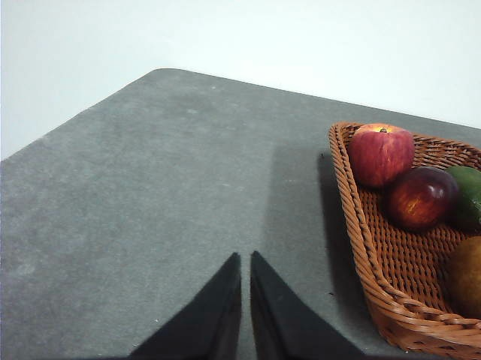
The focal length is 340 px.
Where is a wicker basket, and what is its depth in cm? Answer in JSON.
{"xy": [400, 264], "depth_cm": 30.0}
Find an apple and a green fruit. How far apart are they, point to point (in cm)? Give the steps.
Apple: pixel (381, 148), depth ~ 35.9 cm
Green fruit: pixel (464, 217), depth ~ 33.5 cm
Gap across the image ~ 10.0 cm
Depth gap = 35.9 - 33.5 = 2.4 cm
Straight-line distance = sqrt(gap across the image**2 + depth gap**2) = sqrt(10.0**2 + 2.4**2) = 10.3 cm
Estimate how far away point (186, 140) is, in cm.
45.4
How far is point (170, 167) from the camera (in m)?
0.392
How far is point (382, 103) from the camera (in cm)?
70.8
